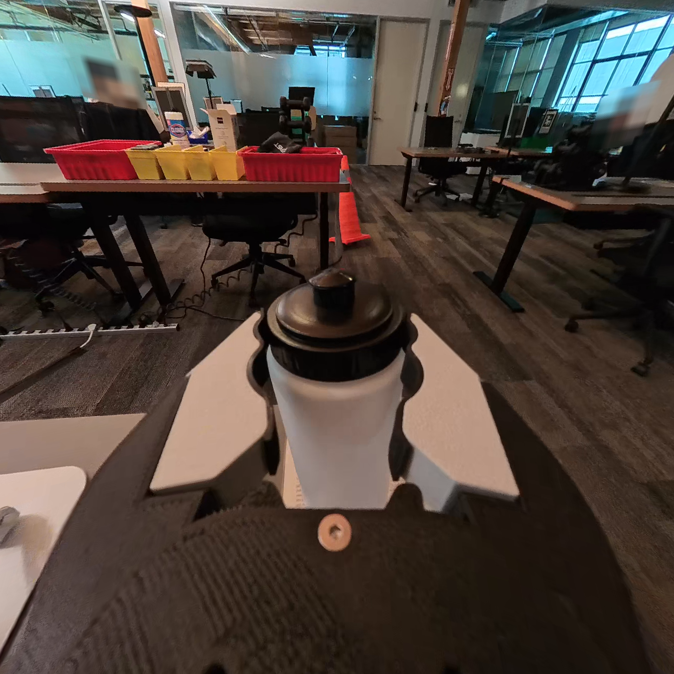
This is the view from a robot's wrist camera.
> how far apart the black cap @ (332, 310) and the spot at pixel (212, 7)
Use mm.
I get 7765 mm.
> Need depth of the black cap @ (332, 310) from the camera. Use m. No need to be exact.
Its depth is about 0.13 m.
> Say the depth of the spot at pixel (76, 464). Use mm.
Around 307 mm.
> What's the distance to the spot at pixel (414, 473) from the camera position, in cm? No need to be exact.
Roughly 7 cm.
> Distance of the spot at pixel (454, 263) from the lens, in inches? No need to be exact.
It's roughly 96 in from the lens.
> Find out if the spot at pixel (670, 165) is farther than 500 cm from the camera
No
